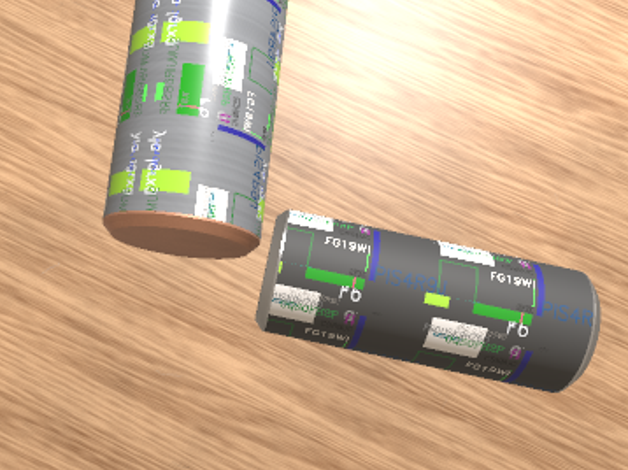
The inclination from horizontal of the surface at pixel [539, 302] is 10°.
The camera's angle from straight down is 14°.
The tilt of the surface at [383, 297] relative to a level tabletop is 13°.
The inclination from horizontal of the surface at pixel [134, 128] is 41°.
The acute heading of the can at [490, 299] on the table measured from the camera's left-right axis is 11°.
